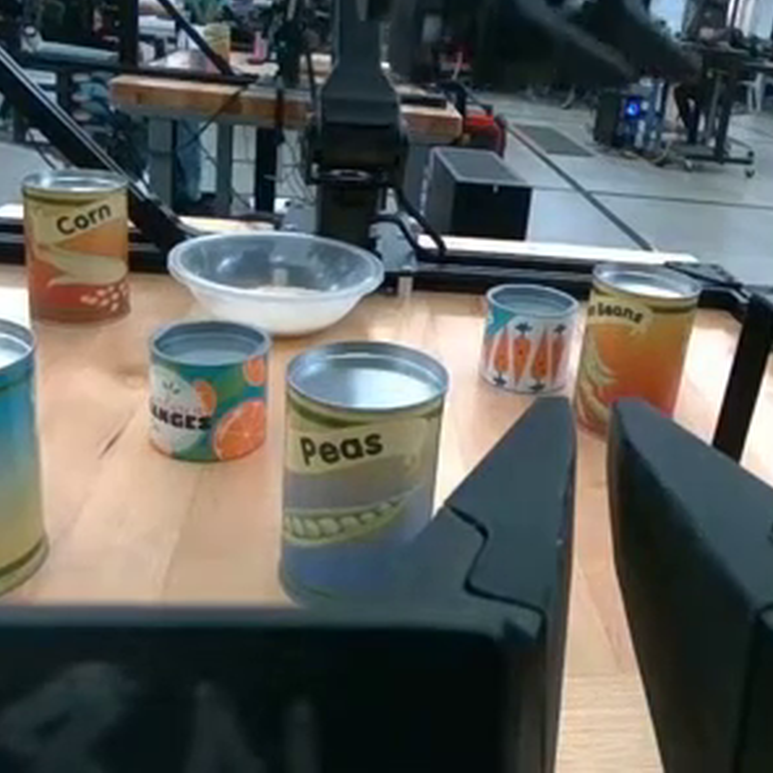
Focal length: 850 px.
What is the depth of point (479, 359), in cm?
63.2
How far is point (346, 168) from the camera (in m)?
0.718
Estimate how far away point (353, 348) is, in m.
0.368
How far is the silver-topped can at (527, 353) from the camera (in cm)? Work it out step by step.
Real size ≈ 7.8 cm
Opposite edges: (524, 393), (534, 286)
Apparent size = √((534 - 524)² + (393 - 286)²) = 107 px
Distance from the camera = focal length · real size / apparent size = 850 · 7.8 / 107 = 62.0 cm
